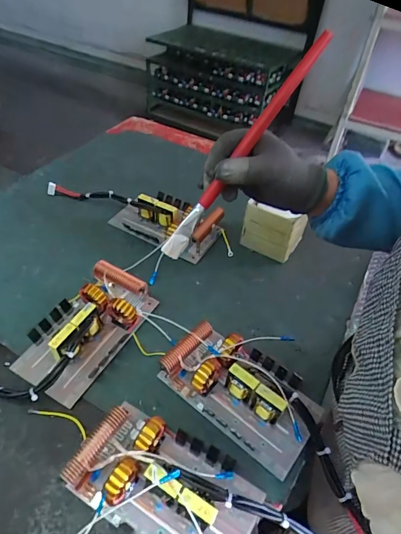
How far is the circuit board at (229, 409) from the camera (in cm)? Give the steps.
Opposite edges: (176, 345), (301, 451)
True size across the line of sight ≈ 24.3 cm
Size in pixels = √((301 - 176)² + (451 - 345)²) = 164 px
Focal length ≈ 370 px
Distance = focal length × true size / size in pixels = 370 × 24.3 / 164 = 54.8 cm
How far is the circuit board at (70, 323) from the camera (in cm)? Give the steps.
Opposite edges: (127, 272), (32, 385)
True size across the line of sight ≈ 23.9 cm
Size in pixels = √((127 - 32)² + (385 - 272)²) = 148 px
Distance = focal length × true size / size in pixels = 370 × 23.9 / 148 = 59.8 cm
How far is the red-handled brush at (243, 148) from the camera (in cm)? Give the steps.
Opposite edges: (332, 33), (167, 256)
True size across the line of sight ≈ 30.0 cm
Size in pixels = √((332 - 167)² + (256 - 33)²) = 277 px
Distance = focal length × true size / size in pixels = 370 × 30.0 / 277 = 40.1 cm
